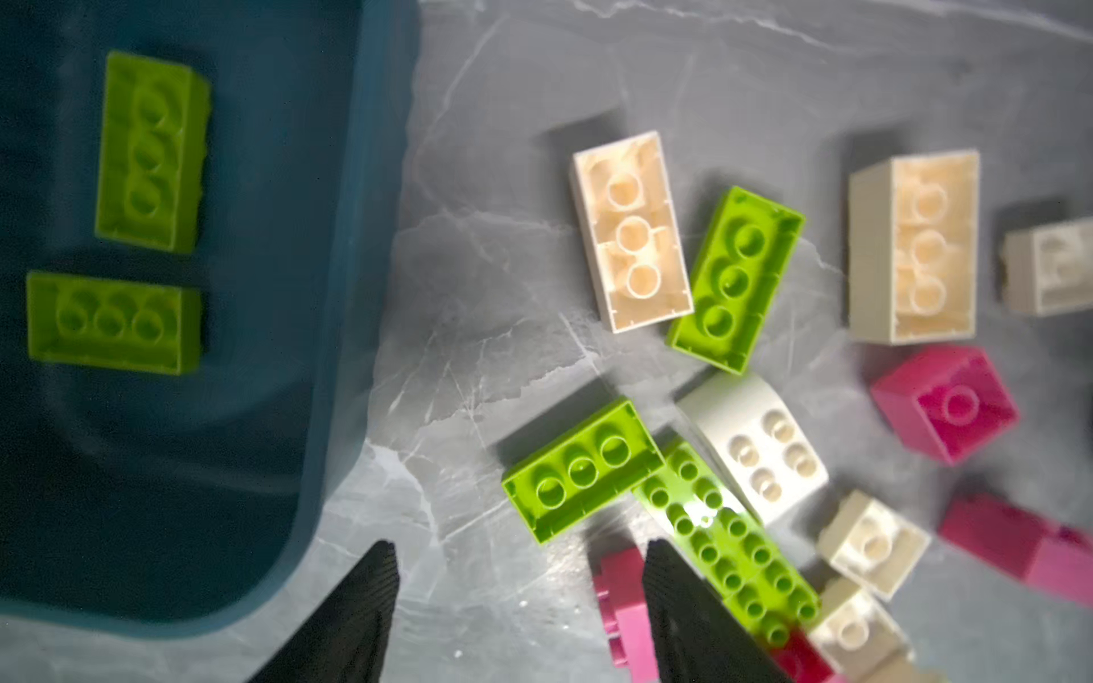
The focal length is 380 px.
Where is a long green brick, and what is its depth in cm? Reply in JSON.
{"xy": [772, 601], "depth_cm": 17.0}
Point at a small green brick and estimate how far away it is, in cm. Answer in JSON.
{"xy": [594, 463], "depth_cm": 16.2}
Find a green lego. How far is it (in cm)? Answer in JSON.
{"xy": [753, 233], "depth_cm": 15.6}
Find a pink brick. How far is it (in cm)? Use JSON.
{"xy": [942, 399], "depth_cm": 14.8}
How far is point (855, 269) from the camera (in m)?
0.158
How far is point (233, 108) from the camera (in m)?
0.154
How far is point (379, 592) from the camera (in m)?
0.081
